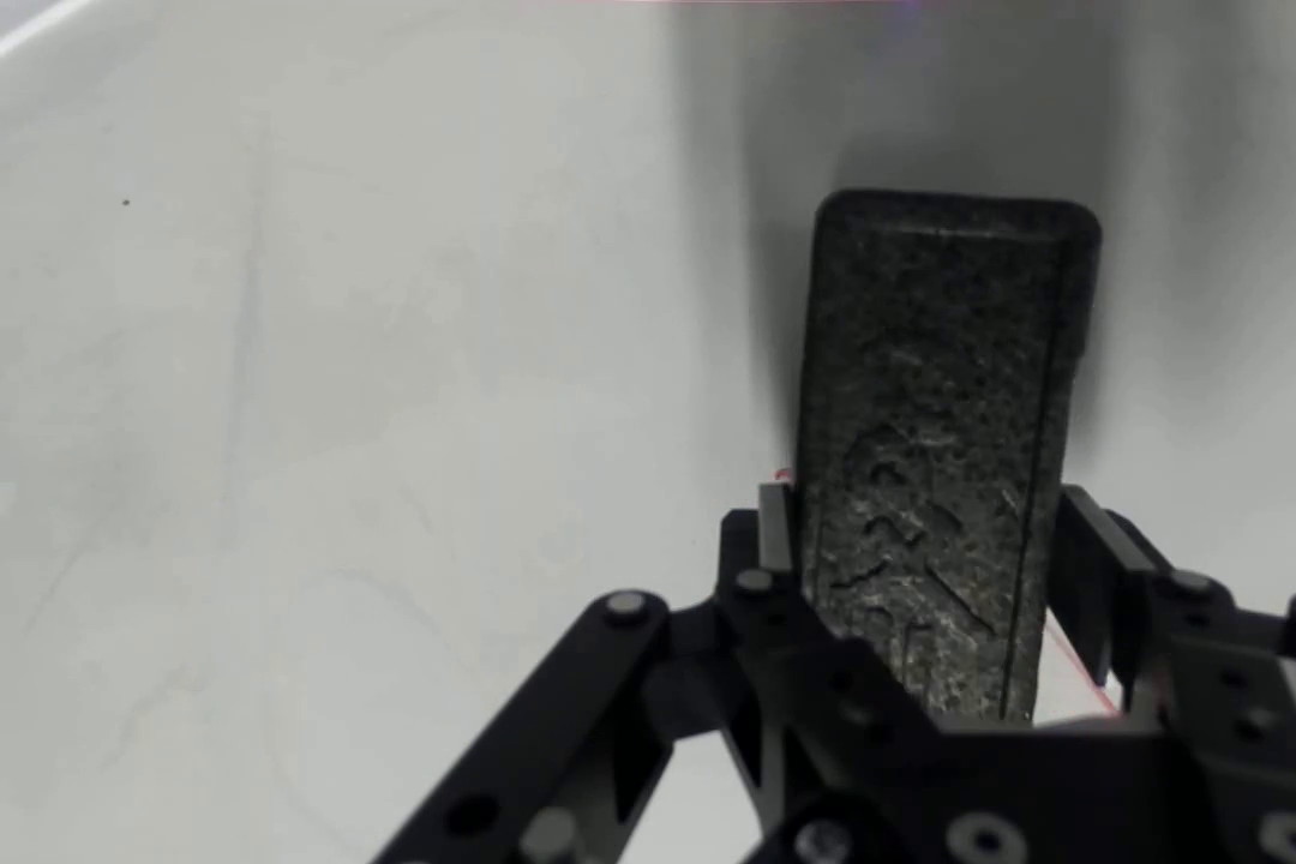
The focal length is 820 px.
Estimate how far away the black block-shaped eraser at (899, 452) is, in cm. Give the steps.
Physical span ≈ 4.9 cm
Endpoints: (796, 441), (1060, 470)
Apparent span = √((1060 − 796)² + (470 − 441)²) = 266 px
Depth = focal length × physical span ÷ apparent span = 820 × 4.9 ÷ 266 = 15.1 cm
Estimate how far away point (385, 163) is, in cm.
20.0
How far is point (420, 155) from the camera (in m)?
0.20
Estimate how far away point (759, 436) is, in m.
0.20
